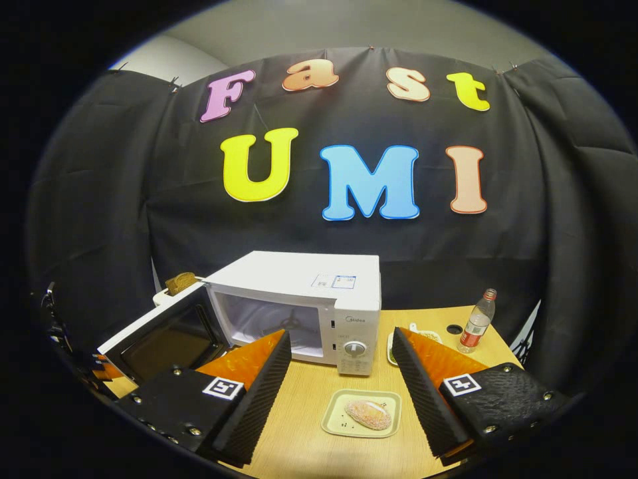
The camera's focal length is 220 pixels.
(1) Depth reading at the bottle at x=476, y=324? I need it in metres. Tell me briefly.
Solution: Along the camera's viewing axis, the bottle at x=476, y=324 is 0.345 m out.
(2) Can you see the microwave?
Solution: Yes.
